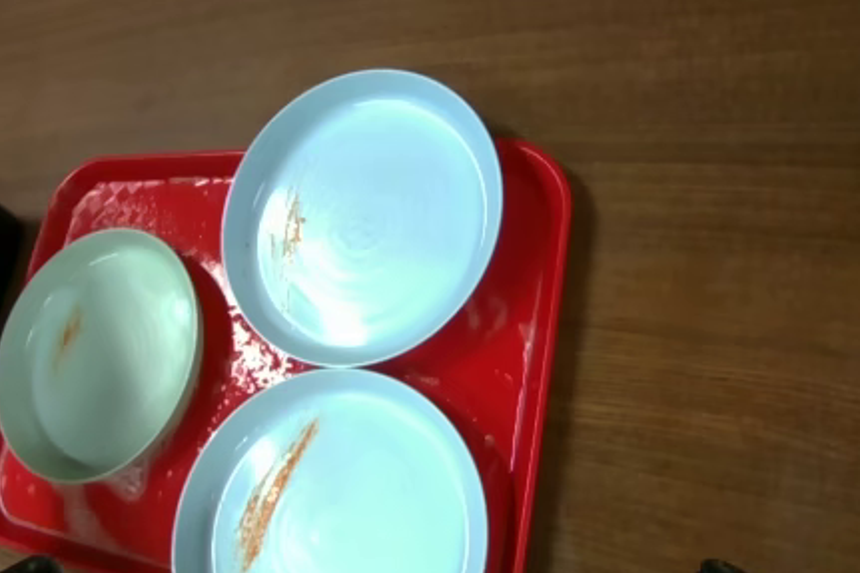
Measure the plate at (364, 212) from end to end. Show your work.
Real size ≈ 18.5 cm
Edges: (277, 344), (448, 88)
Size in the image = √((448 − 277)² + (344 − 88)²) = 308 px
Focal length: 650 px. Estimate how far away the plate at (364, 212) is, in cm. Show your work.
Depth = focal length × real size / size in the image = 650 × 18.5 / 308 = 39.0 cm
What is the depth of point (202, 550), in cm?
38.1
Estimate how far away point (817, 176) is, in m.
0.33
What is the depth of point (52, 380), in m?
0.48
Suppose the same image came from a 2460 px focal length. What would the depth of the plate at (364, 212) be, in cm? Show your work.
Depth = focal length × real size / size in the image = 2460 × 18.5 / 308 = 147.8 cm
